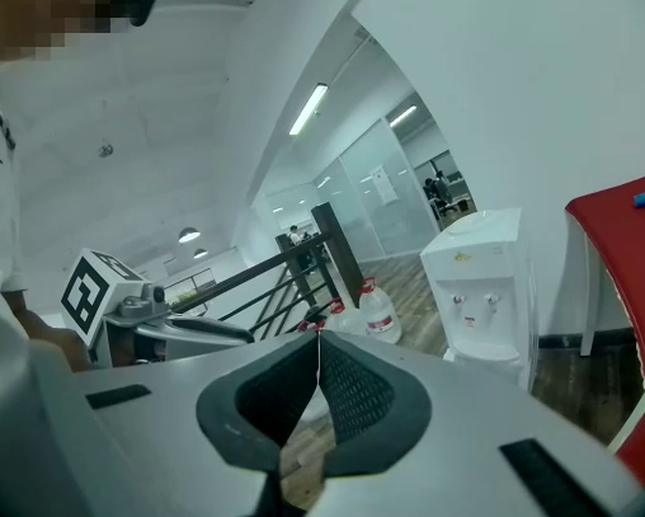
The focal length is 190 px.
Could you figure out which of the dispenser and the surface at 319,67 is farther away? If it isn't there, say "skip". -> surface at 319,67
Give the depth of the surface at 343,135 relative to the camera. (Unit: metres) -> 3.10
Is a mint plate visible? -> No.
